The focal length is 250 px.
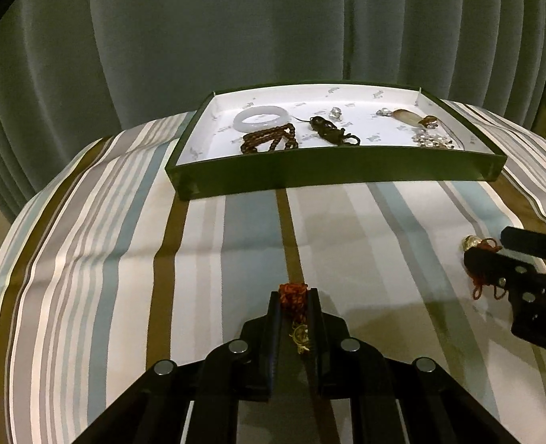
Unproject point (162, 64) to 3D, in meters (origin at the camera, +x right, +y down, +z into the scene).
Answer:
(-0.298, -0.411, 0.500)

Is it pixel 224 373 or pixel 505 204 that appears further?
pixel 505 204

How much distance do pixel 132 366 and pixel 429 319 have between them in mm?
172

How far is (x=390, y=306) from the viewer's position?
0.386 feet

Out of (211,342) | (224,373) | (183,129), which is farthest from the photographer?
(183,129)

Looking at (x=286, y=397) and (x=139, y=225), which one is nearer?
(x=286, y=397)

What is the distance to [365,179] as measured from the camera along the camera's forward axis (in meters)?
0.189

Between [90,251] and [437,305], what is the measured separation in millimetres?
267

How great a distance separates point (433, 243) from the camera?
14.2 centimetres

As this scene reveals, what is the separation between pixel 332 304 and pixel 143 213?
0.570 ft

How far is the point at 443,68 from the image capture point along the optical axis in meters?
0.557

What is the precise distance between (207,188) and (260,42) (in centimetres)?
52.2

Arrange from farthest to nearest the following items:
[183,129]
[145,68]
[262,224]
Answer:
[145,68]
[183,129]
[262,224]

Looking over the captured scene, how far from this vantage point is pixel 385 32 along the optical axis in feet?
1.578

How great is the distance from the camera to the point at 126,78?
0.499m

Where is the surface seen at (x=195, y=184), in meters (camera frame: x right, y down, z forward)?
(-0.062, -0.030, 0.188)

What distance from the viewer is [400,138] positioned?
242 millimetres

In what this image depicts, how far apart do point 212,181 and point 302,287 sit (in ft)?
0.373

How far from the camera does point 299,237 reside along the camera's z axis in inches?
6.28

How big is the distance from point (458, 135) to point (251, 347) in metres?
0.331

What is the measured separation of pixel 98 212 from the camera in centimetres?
21.1

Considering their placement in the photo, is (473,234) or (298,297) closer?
(298,297)

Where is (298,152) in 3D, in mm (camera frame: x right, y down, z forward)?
(18, -50, 169)
